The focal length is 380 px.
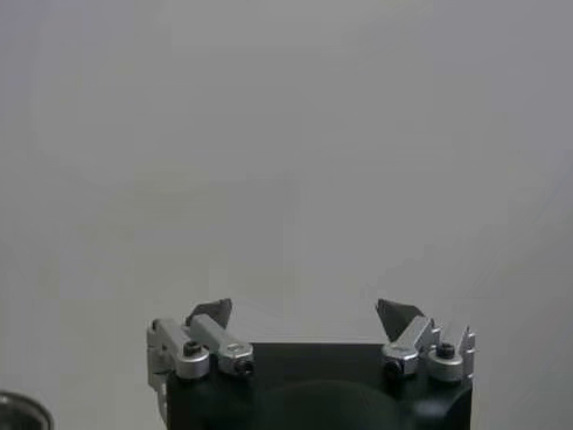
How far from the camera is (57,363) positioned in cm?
60.8

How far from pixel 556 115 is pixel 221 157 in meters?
0.474

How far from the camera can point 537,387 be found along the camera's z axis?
0.506m

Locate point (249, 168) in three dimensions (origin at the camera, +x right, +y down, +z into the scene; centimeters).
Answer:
(-5.6, -6.9, 57.9)

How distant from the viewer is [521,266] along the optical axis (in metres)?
0.514

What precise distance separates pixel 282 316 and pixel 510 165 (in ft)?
1.254

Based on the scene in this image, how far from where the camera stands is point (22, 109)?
59.6 cm

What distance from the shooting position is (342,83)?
0.554m

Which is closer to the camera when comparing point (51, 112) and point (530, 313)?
point (530, 313)

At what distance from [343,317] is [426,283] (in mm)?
126

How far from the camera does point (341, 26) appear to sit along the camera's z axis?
553 millimetres

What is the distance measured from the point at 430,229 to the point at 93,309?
1.735 feet

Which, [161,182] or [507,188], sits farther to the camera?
[161,182]

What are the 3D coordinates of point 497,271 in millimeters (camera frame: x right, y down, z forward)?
(289, 78, 519)

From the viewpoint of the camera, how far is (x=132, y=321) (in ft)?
1.952

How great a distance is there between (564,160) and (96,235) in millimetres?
688

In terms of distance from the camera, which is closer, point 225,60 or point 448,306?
point 448,306

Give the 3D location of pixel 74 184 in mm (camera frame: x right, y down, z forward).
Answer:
(-334, -48, 599)

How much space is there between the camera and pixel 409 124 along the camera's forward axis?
0.543 meters

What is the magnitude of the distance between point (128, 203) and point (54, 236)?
132 millimetres

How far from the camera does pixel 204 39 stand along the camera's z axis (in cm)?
57.7
